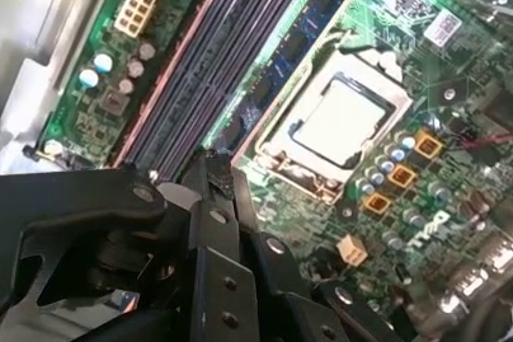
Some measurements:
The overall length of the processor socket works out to 7 centimetres.
